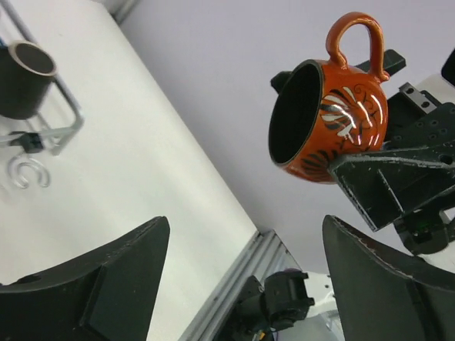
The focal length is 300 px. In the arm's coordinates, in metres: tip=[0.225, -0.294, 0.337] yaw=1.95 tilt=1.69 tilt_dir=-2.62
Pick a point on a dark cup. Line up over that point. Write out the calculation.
Dark cup: at (19, 77)
Where the gripper would land: below the picture
Offset right in the picture ≈ -0.168 m
Offset up in the picture ≈ 0.233 m
Picture right, in the arm's axes = (cos(yaw), sin(yaw)) = (cos(1.95), sin(1.95)) = (-0.370, 0.929)
Picture up, in the arm's axes = (-sin(yaw), cos(yaw)) = (-0.929, -0.370)
Move = offset right × picture right + offset up × picture up = -0.168 × (-0.370, 0.929) + 0.233 × (-0.929, -0.370) = (-0.154, -0.242) m
Goal = tip + move = (0.225, -0.294) + (-0.154, -0.242) = (0.071, -0.536) m
Distance to move = √((-0.154)² + (-0.242)²) = 0.287 m
Lined up to begin with (within 0.02 m)? 0.287 ≥ 0.02, so no
